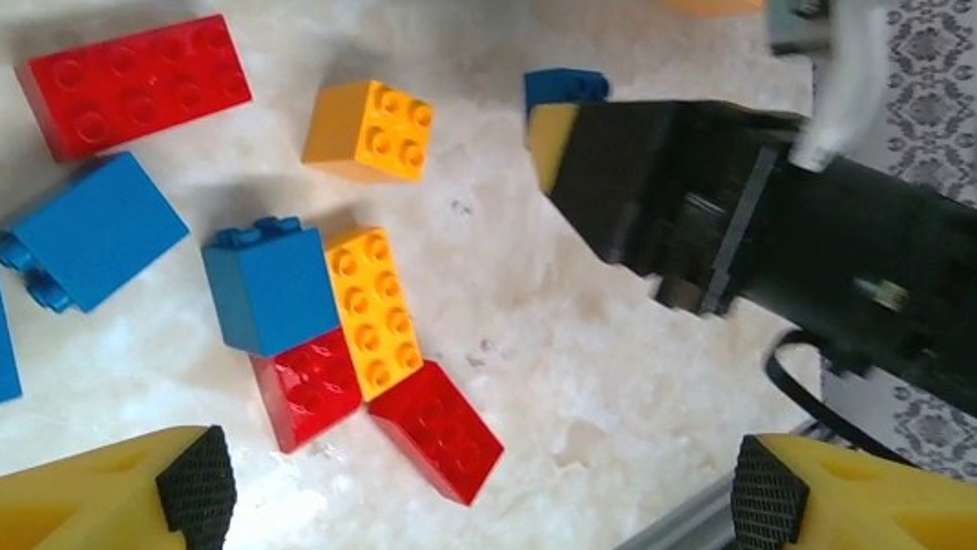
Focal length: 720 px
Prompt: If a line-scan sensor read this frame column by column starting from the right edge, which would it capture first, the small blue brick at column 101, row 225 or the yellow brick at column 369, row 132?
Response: the yellow brick

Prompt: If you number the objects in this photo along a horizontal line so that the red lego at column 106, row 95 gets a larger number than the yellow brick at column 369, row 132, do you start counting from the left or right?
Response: right

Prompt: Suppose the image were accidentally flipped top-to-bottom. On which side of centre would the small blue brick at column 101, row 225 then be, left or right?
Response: left

